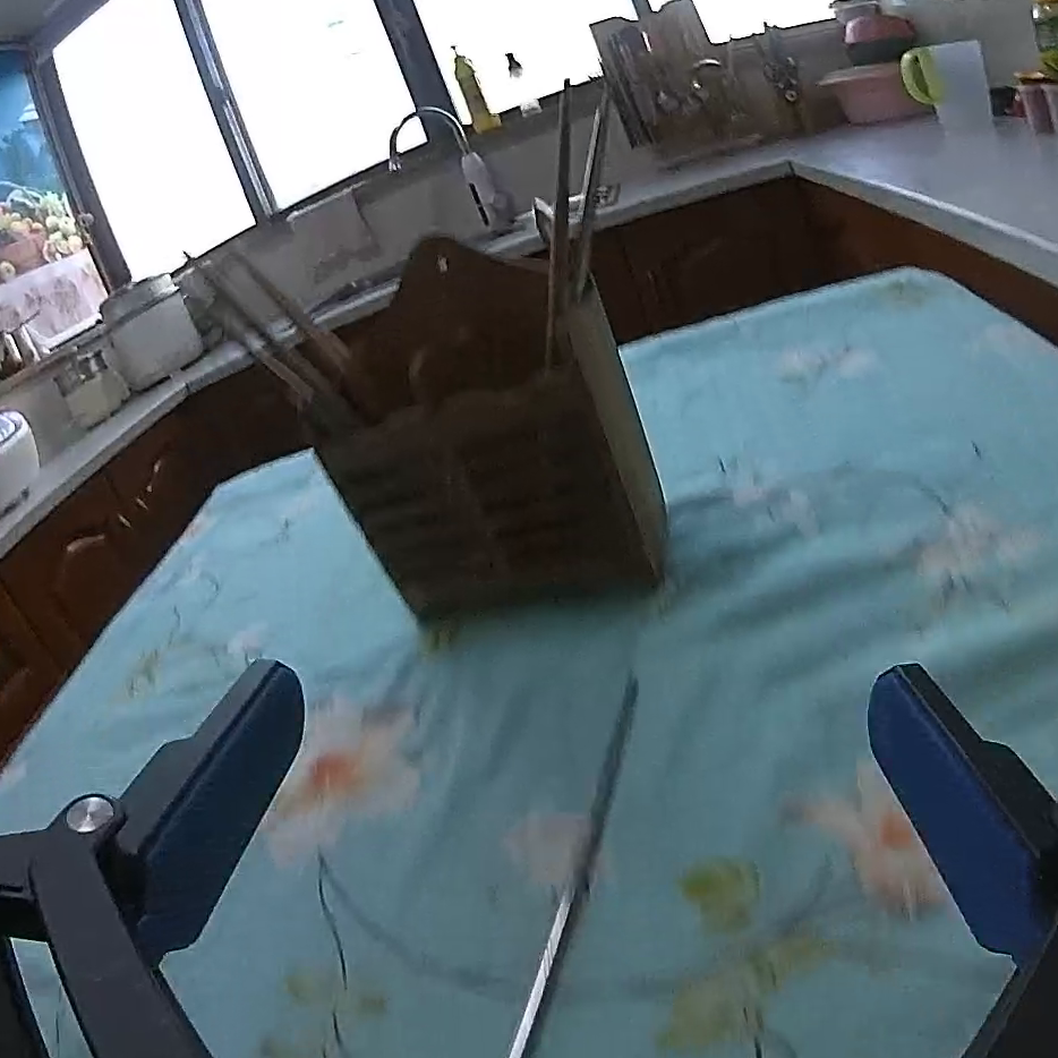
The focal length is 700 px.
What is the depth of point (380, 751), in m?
0.291
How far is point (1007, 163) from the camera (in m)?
0.662
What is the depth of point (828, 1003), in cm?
13.8
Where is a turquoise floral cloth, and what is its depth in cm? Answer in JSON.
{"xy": [890, 478], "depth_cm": 33.6}
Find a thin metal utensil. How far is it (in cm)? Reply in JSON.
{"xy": [538, 989], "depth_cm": 17.0}
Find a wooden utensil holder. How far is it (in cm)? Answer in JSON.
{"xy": [512, 488], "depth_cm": 32.1}
